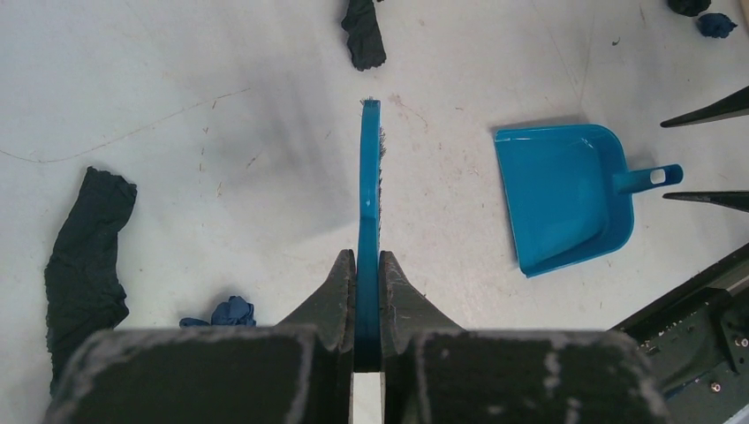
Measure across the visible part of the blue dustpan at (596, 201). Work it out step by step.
Real span ≈ 11.6 cm
Edges: (582, 125), (607, 253)
Apparent span = √((607 - 582)² + (253 - 125)²) = 130 px
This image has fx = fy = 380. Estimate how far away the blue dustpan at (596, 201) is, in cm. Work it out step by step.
Depth = focal length × real span / apparent span = 380 × 11.6 / 130 = 33.9 cm
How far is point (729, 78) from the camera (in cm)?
40.6
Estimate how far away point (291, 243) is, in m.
0.281
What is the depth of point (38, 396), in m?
0.238
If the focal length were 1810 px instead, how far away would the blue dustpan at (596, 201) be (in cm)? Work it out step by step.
Depth = focal length × real span / apparent span = 1810 × 11.6 / 130 = 161.5 cm
